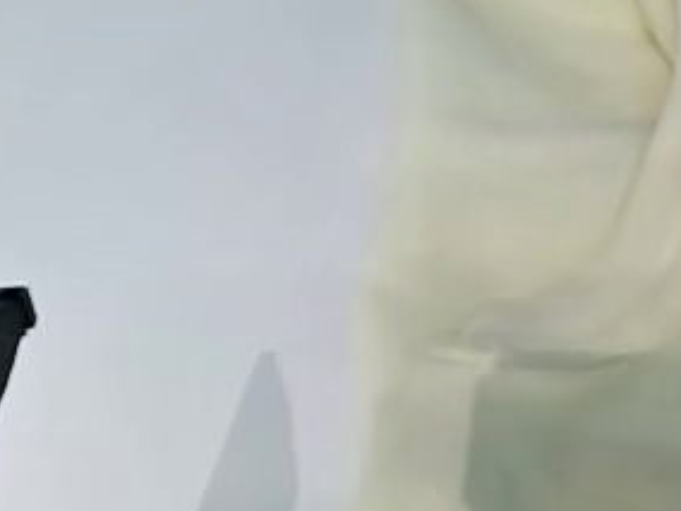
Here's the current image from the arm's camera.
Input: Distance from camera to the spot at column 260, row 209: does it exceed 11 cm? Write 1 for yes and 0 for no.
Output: 1
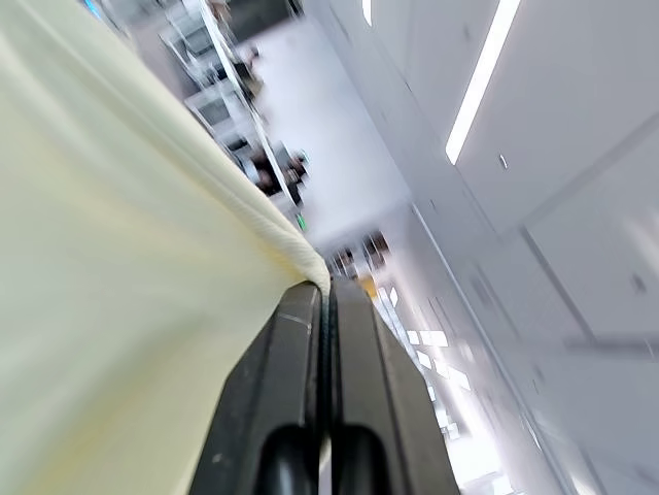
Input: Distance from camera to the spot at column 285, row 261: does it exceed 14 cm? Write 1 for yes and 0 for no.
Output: 0
